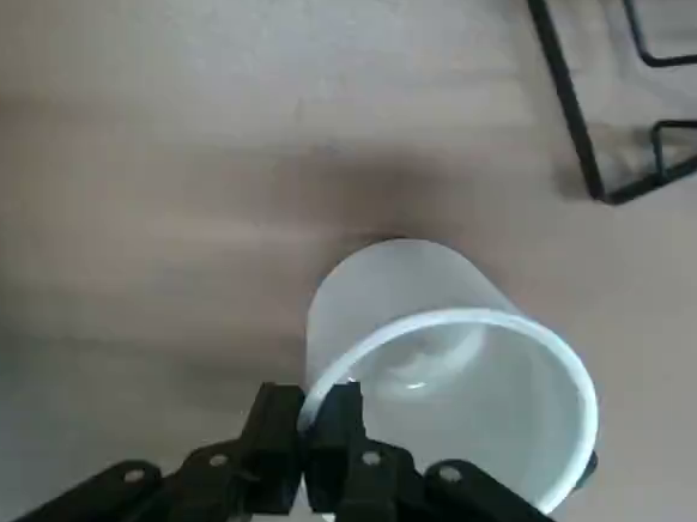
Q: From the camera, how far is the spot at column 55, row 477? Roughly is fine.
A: Around 10 in.
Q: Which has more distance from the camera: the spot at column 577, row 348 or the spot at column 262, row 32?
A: The spot at column 577, row 348.
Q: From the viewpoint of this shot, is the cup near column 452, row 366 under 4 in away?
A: No.
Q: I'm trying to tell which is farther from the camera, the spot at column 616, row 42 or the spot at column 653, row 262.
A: The spot at column 653, row 262.
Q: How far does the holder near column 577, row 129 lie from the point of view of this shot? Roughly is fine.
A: Around 8 in.
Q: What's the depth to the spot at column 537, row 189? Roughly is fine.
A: Around 8 in.
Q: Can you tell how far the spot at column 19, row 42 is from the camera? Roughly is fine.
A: Around 7 in.
